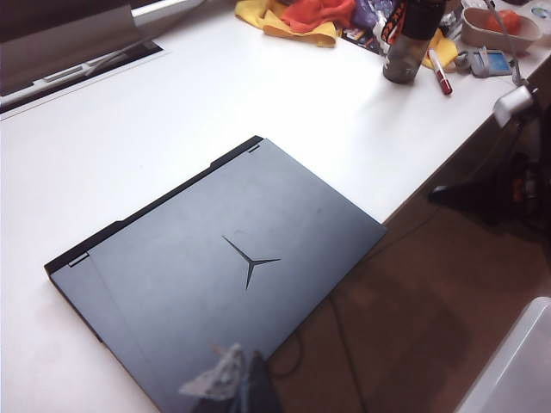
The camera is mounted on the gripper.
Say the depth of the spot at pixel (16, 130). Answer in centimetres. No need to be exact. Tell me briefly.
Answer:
From where the picture was taken, the spot at pixel (16, 130) is about 62 centimetres away.
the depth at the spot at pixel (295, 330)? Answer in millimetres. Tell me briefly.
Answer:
In this image, the depth of the spot at pixel (295, 330) is roughly 456 millimetres.
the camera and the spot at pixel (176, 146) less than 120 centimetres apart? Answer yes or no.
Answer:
Yes.
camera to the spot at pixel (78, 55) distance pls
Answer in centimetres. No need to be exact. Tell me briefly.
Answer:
In this image, the depth of the spot at pixel (78, 55) is roughly 75 centimetres.
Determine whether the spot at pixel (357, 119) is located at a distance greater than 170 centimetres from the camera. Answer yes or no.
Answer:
No.
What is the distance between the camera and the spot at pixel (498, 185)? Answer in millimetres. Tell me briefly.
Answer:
Relative to the camera, the spot at pixel (498, 185) sits at a depth of 388 millimetres.
